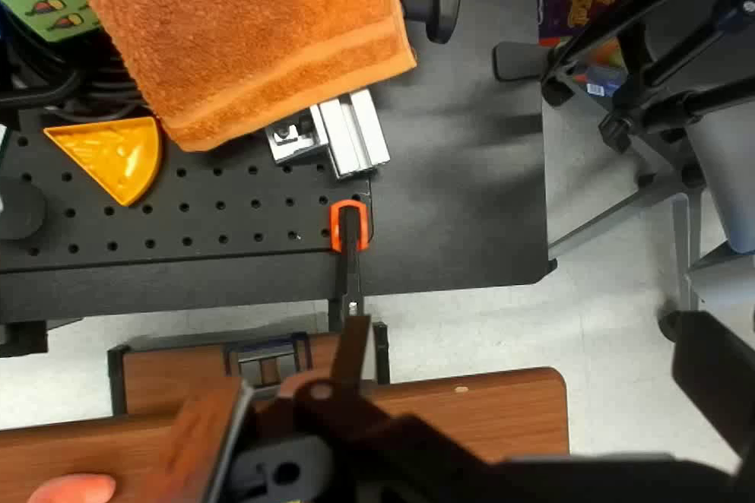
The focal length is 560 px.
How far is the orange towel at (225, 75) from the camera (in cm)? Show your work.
Real size ≈ 17.1 cm
Opposite edges: (130, 75), (395, 75)
Size in the image = 395 - 130 = 265 px
Distance = focal length × real size / size in the image = 560 × 17.1 / 265 = 36.1 cm
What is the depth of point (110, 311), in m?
0.424
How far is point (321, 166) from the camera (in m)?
0.447
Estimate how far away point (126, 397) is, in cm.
116.2
